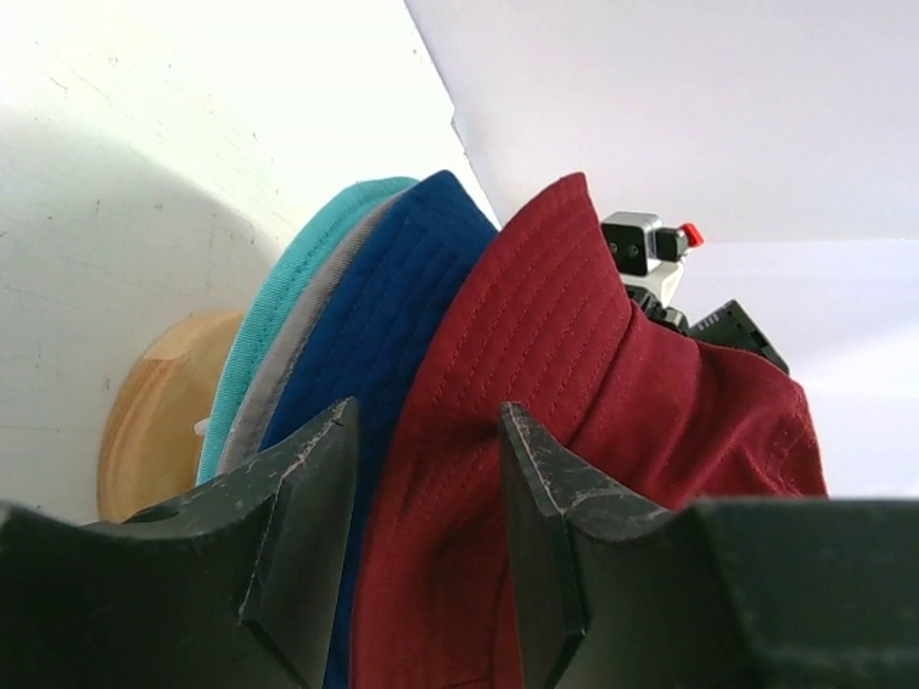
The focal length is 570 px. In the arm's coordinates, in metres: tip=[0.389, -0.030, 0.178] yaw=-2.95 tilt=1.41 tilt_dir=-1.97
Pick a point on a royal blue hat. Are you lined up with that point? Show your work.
Royal blue hat: at (388, 316)
Going straight down, the gripper lands at: (428, 413)
Gap right in the picture ~ 0.006 m, after correcting for the viewing angle (in raw pixels, the point is left of the landing spot)
Gap up in the picture ~ 0.027 m
Picture right, in the arm's axes = (cos(yaw), sin(yaw)) = (cos(-2.95), sin(-2.95)) = (-0.982, -0.190)
Picture up, in the arm's axes = (-sin(yaw), cos(yaw)) = (0.190, -0.982)
Move = gap right * picture right + gap up * picture up = 0.006 * (-0.982, -0.190) + 0.027 * (0.190, -0.982) = (-0.001, -0.028) m
Target = tip + move = (0.389, -0.030) + (-0.001, -0.028) = (0.388, -0.058) m
Distance to move = sqrt((-0.001)**2 + (-0.028)**2) = 0.028 m
Lined up (within 0.02 m)? 0.028 >= 0.02, so no
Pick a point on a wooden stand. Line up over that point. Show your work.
Wooden stand: at (151, 402)
Going straight down, the gripper lands at: (428, 413)
Gap right in the picture ~ 0.058 m, after correcting for the viewing angle (in raw pixels, the point is left of the landing spot)
Gap up in the picture ~ 0.001 m
Picture right, in the arm's axes = (cos(yaw), sin(yaw)) = (cos(-2.95), sin(-2.95)) = (-0.982, -0.190)
Picture up, in the arm's axes = (-sin(yaw), cos(yaw)) = (0.190, -0.982)
Move = gap right * picture right + gap up * picture up = 0.058 * (-0.982, -0.190) + 0.001 * (0.190, -0.982) = (-0.057, -0.012) m
Target = tip + move = (0.389, -0.030) + (-0.057, -0.012) = (0.332, -0.042) m
Distance to move = sqrt((-0.057)**2 + (-0.012)**2) = 0.058 m
Already lined up (within 0.02 m)? 0.058 >= 0.02, so no
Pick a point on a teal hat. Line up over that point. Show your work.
Teal hat: at (330, 216)
Going straight down, the gripper lands at: (428, 413)
Gap right in the picture ~ 0.008 m, after correcting for the viewing angle (in raw pixels, the point is left of the landing spot)
Gap up in the picture ~ 0.059 m
Picture right, in the arm's axes = (cos(yaw), sin(yaw)) = (cos(-2.95), sin(-2.95)) = (-0.982, -0.190)
Picture up, in the arm's axes = (-sin(yaw), cos(yaw)) = (0.190, -0.982)
Move = gap right * picture right + gap up * picture up = 0.008 * (-0.982, -0.190) + 0.059 * (0.190, -0.982) = (0.003, -0.059) m
Target = tip + move = (0.389, -0.030) + (0.003, -0.059) = (0.392, -0.089) m
Distance to move = sqrt(0.003**2 + (-0.059)**2) = 0.059 m
Already lined up (within 0.02 m)? 0.059 >= 0.02, so no
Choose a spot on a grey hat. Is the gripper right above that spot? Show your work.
Grey hat: at (292, 345)
Going straight down, the gripper lands at: (428, 413)
Gap right in the picture ~ -0.015 m
Gap up in the picture ~ 0.017 m
Picture right, in the arm's axes = (cos(yaw), sin(yaw)) = (cos(-2.95), sin(-2.95)) = (-0.982, -0.190)
Picture up, in the arm's axes = (-sin(yaw), cos(yaw)) = (0.190, -0.982)
Move = gap right * picture right + gap up * picture up = -0.015 * (-0.982, -0.190) + 0.017 * (0.190, -0.982) = (0.018, -0.014) m
Target = tip + move = (0.389, -0.030) + (0.018, -0.014) = (0.407, -0.044) m
Distance to move = sqrt(0.018**2 + (-0.014)**2) = 0.023 m
Lined up (within 0.02 m)? 0.023 >= 0.02, so no
